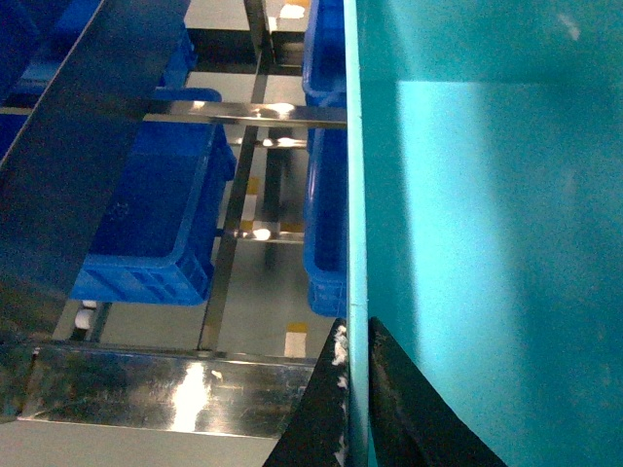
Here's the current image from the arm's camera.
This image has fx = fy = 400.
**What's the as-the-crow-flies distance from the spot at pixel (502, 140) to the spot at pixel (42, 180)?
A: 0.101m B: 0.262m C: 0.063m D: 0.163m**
B

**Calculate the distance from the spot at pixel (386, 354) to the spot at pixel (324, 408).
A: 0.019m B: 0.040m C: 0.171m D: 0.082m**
A

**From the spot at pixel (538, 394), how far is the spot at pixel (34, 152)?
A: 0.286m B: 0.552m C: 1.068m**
A

